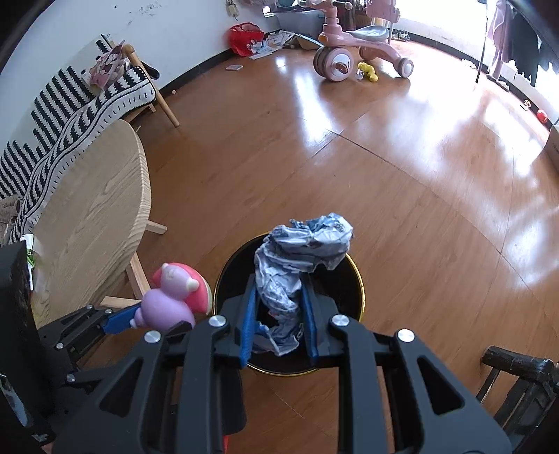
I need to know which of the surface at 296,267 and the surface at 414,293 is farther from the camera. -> The surface at 414,293
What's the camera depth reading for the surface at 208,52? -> ~1404 mm
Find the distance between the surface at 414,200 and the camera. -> ~620 mm
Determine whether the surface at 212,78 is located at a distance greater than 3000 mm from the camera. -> No
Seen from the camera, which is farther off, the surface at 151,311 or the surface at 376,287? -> The surface at 376,287
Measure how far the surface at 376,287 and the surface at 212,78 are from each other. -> ~1825 mm
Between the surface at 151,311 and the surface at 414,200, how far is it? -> ~754 mm
